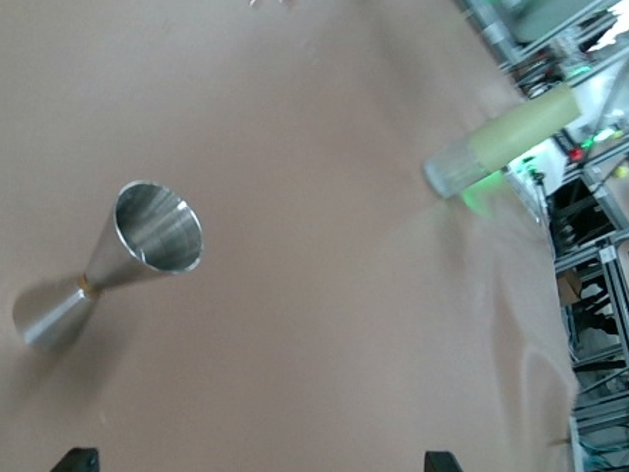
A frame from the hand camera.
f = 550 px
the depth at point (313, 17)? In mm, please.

817 millimeters.

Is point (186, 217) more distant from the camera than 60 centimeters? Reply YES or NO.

NO.

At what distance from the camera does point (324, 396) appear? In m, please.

0.458 meters.

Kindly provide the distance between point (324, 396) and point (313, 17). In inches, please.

22.9 inches.

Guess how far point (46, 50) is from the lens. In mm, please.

400 millimeters.

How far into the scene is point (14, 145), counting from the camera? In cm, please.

34.4 centimeters.

